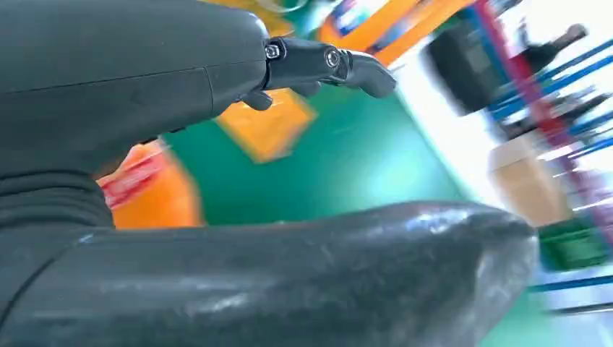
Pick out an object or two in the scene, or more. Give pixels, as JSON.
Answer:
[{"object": "orange bottle", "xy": [155, 199]}]

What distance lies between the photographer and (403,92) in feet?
2.245
